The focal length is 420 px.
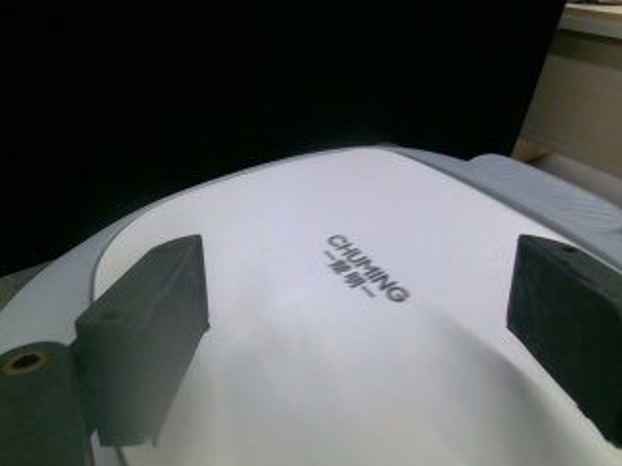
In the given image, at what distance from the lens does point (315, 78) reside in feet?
4.310

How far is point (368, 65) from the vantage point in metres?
1.383

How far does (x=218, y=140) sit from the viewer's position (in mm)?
1267

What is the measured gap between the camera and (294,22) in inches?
46.58

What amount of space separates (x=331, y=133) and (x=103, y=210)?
76.1cm

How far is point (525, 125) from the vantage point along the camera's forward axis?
1.733 meters

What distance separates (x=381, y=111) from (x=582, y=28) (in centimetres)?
72.8

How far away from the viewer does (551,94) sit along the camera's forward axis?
158.9 cm

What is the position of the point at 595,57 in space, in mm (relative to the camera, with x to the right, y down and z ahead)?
(972, -601, 1409)

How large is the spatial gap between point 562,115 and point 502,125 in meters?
0.386

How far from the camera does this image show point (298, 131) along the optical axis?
1391 millimetres

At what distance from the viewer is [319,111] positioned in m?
1.389

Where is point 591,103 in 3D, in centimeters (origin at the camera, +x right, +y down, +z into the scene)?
(100.2, -46.2, 147.4)

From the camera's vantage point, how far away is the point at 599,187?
1.868m

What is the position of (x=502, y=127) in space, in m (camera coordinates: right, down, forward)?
(0.638, -0.354, 1.390)
